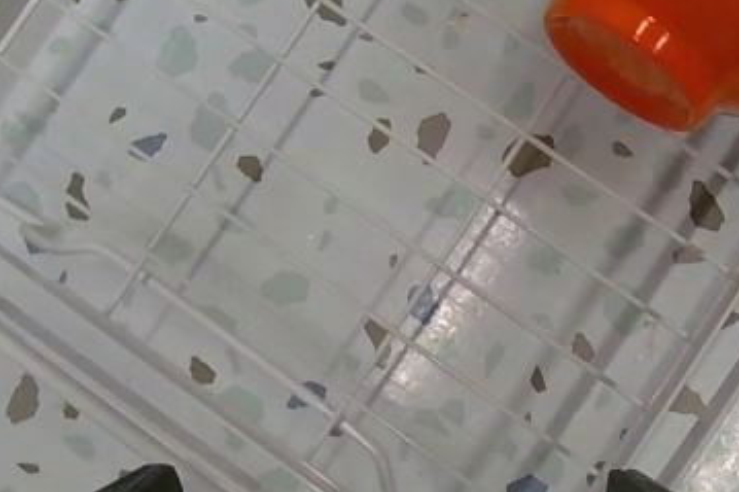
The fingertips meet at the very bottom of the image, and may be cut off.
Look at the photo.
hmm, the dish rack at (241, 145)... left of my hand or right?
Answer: Confirmed: left.
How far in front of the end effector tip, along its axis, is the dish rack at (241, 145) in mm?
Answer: That'd be 192mm.
